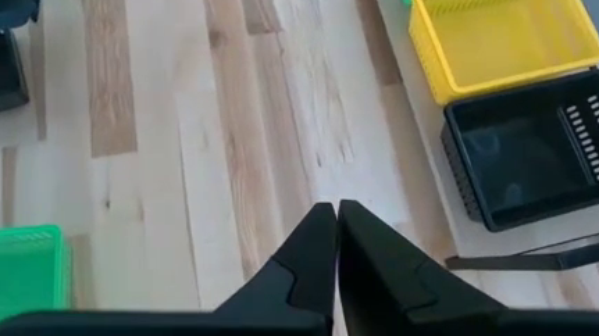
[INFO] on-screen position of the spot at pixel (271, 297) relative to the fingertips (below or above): Below
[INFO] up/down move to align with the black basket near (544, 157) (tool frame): Down: 10.8 centimeters
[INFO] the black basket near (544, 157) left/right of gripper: Right
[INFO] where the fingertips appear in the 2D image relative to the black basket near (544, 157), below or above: Below
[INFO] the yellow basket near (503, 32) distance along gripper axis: 39.6 centimeters
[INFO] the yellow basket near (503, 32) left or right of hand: Right
